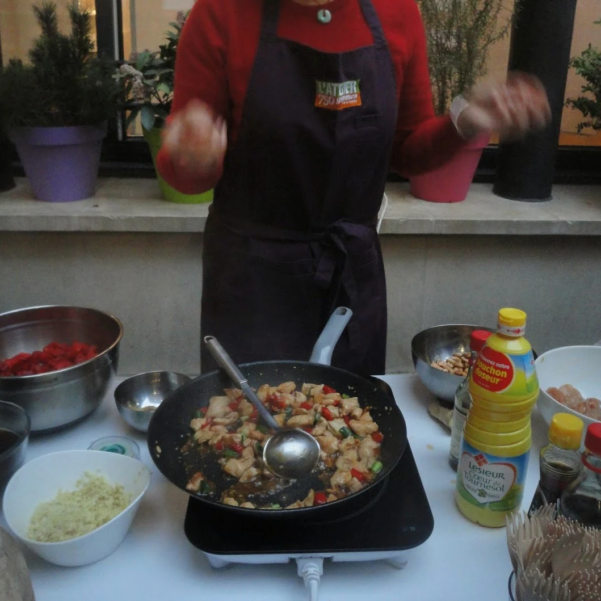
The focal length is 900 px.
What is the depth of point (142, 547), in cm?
110.8
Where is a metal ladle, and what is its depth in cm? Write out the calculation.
Position in the image: (282, 441)
Edges: (206, 336), (306, 475)
Span in pixels = sqrt((306 - 206)**2 + (475 - 336)**2) = 171 px
Real span ~ 22.1 cm
Distance from the camera = focal length * real span / span in pixels = 900 * 22.1 / 171 = 116.3 cm
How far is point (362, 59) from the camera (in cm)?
158.4
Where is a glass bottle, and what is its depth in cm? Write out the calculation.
Position in the image: (465, 398)
Edges: (452, 469), (479, 330)
Span in pixels = sqrt((479 - 452)**2 + (469 - 330)**2) = 142 px
Real span ~ 19.6 cm
Distance from the camera = focal length * real span / span in pixels = 900 * 19.6 / 142 = 124.2 cm
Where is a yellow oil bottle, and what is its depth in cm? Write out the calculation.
Position in the image: (498, 425)
Edges: (486, 525), (513, 307)
Span in pixels = sqrt((513 - 486)**2 + (525 - 307)**2) = 220 px
Real span ~ 27.0 cm
Distance from the camera = focal length * real span / span in pixels = 900 * 27.0 / 220 = 110.5 cm
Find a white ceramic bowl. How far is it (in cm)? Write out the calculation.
Position in the image: (66, 478)
Edges: (4, 515), (148, 486)
Span in pixels = sqrt((148 - 4)**2 + (515 - 486)**2) = 147 px
Real span ~ 18.4 cm
Distance from the camera = focal length * real span / span in pixels = 900 * 18.4 / 147 = 112.7 cm
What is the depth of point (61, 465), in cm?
116.1
